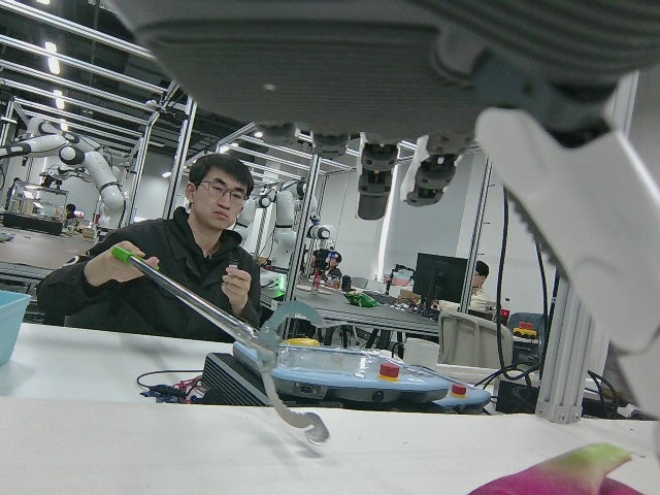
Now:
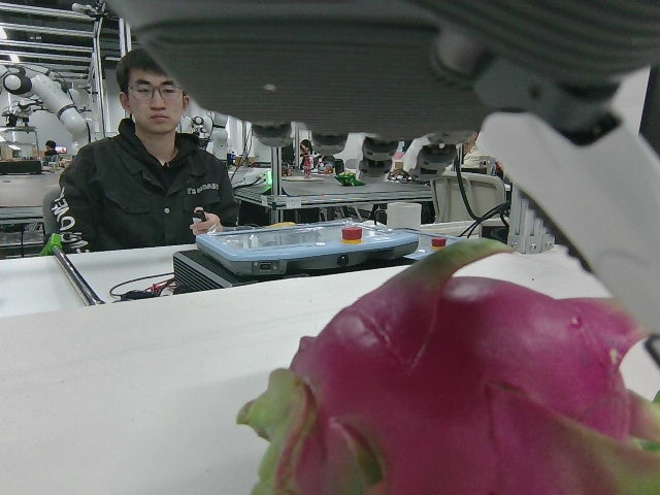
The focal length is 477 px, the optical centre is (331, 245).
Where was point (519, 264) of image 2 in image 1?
[549, 433]
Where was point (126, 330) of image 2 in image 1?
[193, 438]
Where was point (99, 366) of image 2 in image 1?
[179, 475]
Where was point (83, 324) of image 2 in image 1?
[151, 423]
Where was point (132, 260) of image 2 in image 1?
[155, 349]
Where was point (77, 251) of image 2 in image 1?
[96, 326]
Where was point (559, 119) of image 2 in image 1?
on the gripper
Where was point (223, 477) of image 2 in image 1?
out of view
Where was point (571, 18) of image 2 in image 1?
on the gripper
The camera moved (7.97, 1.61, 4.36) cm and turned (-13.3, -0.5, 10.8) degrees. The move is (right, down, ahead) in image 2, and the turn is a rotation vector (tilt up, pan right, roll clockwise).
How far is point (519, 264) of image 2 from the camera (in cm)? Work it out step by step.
Match in image 1: (549, 433)
Lens distortion: small
Corrected for the turn = (549, 433) rotated by (13.3, 0.5, -10.8) degrees = (563, 274)
Disparity in x = 563 − 519 = 44 px
Pixels from centre = 563 − 331 = 232 px
Depth = (focal length × move right − pixels from centre × move ahead) ÷ disparity = (477 × 7.97 − 232 × 4.36) ÷ 44 = (3801.69 − 1011.52) ÷ 44 = 2790.17 ÷ 44 = 63.4 cm
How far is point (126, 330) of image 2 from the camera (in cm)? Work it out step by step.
Match in image 1: (193, 438)
Lens distortion: small
Corrected for the turn = (193, 438) rotated by (13.3, 0.5, -10.8) degrees = (233, 339)
Disparity in x = 233 − 126 = 107 px
Pixels from centre = 233 − 331 = -98 px
Depth = (focal length × move right − pixels from centre × move ahead) ÷ disparity = (477 × 7.97 − (-98) × 4.36) ÷ 107 = (3801.69 − (-427.28)) ÷ 107 = 4228.97 ÷ 107 = 39.5 cm
